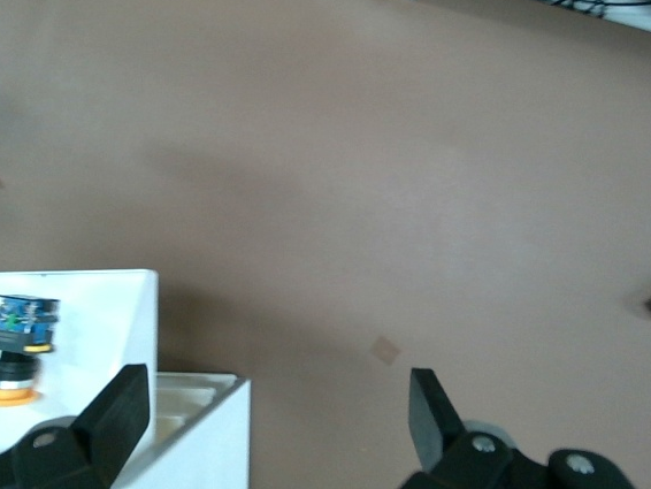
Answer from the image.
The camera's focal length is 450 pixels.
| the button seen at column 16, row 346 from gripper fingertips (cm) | 26.6 |
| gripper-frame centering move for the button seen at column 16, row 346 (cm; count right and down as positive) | -20.6, 5.6 |
